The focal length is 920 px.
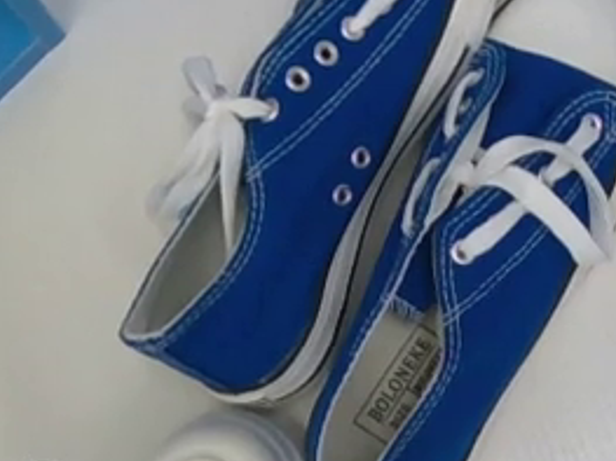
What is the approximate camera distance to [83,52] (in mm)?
470

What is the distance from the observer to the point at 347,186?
35.7cm

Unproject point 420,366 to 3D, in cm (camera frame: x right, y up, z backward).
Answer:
(4.6, -5.6, -37.1)

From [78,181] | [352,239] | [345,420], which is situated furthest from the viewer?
[78,181]

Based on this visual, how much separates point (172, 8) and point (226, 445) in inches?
8.93

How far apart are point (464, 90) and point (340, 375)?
0.13 m

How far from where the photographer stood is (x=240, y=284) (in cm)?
33.5

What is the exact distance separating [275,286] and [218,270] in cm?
2.3

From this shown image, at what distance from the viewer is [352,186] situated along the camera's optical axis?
359 mm

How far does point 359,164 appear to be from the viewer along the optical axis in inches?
14.13

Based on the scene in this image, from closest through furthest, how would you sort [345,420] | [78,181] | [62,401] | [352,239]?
1. [345,420]
2. [352,239]
3. [62,401]
4. [78,181]

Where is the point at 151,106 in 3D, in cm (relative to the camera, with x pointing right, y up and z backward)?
(-7.4, 5.8, -45.4)

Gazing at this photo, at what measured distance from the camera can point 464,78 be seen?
1.225 ft

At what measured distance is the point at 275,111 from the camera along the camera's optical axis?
0.35 metres

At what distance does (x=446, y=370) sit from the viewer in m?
0.33

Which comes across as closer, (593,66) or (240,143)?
(240,143)

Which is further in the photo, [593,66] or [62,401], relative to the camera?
[62,401]

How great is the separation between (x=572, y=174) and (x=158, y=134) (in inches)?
7.82

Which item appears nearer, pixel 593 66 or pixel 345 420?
pixel 345 420

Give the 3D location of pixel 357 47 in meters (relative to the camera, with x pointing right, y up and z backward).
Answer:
(0.019, 0.069, -0.364)

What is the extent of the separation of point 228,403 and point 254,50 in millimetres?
170

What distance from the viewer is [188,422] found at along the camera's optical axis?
1.312 ft

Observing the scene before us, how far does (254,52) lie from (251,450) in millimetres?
198
